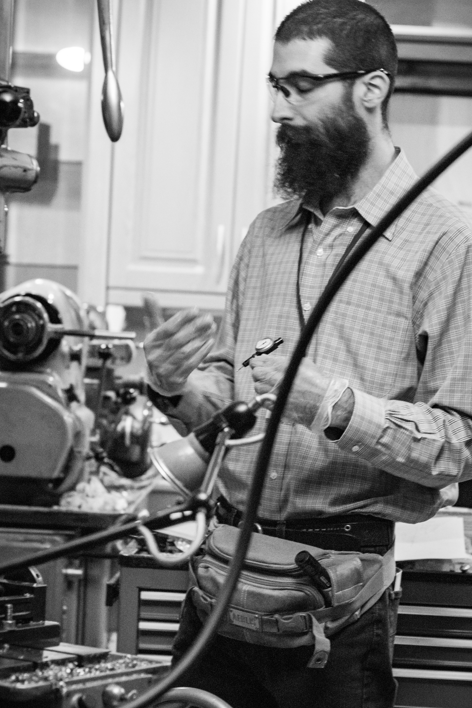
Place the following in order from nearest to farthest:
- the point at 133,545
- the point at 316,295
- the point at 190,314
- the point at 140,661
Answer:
the point at 140,661
the point at 190,314
the point at 316,295
the point at 133,545

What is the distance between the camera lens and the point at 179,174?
367 cm

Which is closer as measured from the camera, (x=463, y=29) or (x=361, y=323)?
(x=361, y=323)

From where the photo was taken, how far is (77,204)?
3836 millimetres

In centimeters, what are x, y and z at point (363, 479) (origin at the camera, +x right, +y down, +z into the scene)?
(18, 17, 164)

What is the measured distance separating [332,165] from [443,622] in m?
0.90

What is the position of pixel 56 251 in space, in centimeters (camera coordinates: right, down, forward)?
(-58, -33, 383)

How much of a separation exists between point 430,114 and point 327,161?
237cm

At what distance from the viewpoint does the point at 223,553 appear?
1.59m

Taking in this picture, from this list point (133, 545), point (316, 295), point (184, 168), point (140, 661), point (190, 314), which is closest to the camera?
point (140, 661)

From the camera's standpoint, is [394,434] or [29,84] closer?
[394,434]

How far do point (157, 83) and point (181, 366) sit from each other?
229 cm

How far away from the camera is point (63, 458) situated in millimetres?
2547

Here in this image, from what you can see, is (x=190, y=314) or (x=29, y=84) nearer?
(x=190, y=314)

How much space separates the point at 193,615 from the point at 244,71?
2320mm

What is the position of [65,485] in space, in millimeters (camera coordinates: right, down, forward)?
(-377, 291, 2617)

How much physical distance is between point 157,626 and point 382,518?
695 millimetres

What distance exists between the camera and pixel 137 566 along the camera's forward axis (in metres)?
2.16

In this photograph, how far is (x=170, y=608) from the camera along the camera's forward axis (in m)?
2.19

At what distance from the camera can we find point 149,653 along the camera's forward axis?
219cm

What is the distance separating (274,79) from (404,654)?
1.07m

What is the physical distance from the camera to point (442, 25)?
4033 mm

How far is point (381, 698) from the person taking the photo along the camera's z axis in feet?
5.30
